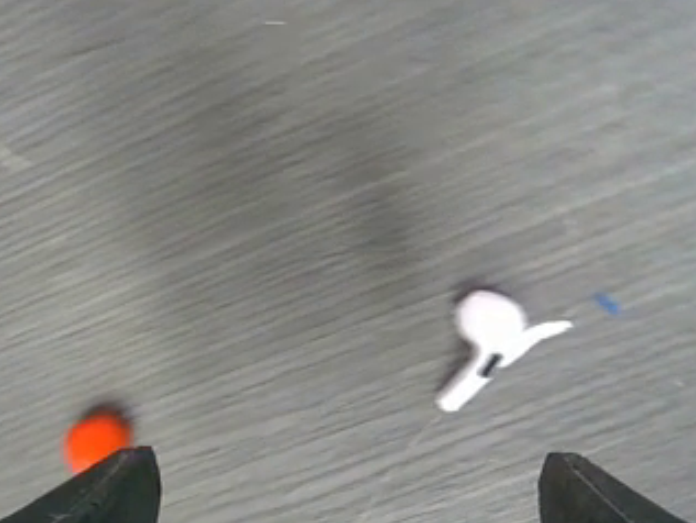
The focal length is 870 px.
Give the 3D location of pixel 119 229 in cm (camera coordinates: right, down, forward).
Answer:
(-5.6, -0.7, 21.4)

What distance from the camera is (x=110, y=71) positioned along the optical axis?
0.205 meters

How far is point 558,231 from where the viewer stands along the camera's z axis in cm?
20.8

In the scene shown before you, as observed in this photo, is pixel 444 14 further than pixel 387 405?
No

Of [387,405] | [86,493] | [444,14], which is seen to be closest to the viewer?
[86,493]

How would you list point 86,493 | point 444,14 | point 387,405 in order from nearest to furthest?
point 86,493 < point 444,14 < point 387,405

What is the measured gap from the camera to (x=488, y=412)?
22.0 cm

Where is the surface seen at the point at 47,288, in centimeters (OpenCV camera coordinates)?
(-7.6, 0.7, 21.9)

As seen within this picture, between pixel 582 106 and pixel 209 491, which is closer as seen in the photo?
pixel 582 106

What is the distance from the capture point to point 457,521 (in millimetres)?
227

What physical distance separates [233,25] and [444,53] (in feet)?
0.156

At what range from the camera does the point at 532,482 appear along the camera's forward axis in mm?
224

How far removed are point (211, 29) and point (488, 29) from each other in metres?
0.062

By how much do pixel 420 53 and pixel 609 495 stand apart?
0.385 feet

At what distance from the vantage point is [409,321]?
0.215 m

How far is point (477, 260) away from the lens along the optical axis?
0.210 metres

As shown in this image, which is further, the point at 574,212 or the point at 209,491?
the point at 209,491

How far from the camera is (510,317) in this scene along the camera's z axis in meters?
0.206

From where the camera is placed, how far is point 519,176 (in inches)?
8.07

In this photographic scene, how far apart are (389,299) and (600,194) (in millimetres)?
56

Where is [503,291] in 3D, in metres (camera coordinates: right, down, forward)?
(0.038, 0.007, 0.212)

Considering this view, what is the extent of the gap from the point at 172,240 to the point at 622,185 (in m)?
0.108
